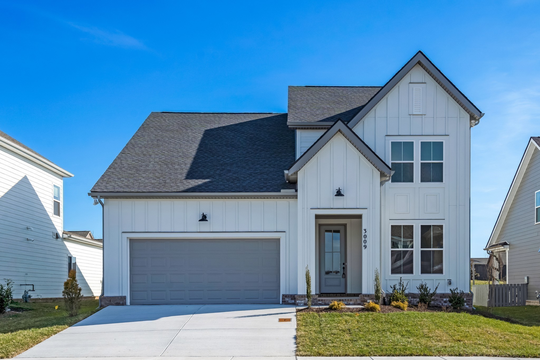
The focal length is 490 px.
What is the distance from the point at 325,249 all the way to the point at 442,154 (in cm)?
510

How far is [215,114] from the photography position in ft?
71.1

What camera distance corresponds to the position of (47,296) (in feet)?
70.0

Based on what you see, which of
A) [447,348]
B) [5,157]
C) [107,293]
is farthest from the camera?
[5,157]

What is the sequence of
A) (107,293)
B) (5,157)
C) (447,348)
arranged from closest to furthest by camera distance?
(447,348), (107,293), (5,157)

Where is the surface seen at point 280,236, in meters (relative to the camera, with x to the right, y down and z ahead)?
(0.33, 1.84, 16.05)

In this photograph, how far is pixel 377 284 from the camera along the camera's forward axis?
14570 mm

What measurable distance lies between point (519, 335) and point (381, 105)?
8188 millimetres

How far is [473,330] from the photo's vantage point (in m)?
11.8

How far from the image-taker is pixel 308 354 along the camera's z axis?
10.2 m

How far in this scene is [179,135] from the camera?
1964cm

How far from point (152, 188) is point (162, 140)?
12.1 feet

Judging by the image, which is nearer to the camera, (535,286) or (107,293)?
(107,293)

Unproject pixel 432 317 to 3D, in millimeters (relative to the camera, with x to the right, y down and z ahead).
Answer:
(4257, 3592, 12789)

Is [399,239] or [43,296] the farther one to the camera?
[43,296]

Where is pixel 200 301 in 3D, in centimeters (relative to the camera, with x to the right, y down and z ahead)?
(-227, 398, 1597)

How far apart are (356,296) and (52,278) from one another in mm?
14044

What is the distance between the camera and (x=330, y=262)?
55.9ft

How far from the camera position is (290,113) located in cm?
1794

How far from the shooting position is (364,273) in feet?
49.1

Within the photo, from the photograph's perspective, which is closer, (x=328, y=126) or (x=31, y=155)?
(x=328, y=126)

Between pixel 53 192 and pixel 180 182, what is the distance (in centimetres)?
971

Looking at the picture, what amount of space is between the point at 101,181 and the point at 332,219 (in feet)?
25.9
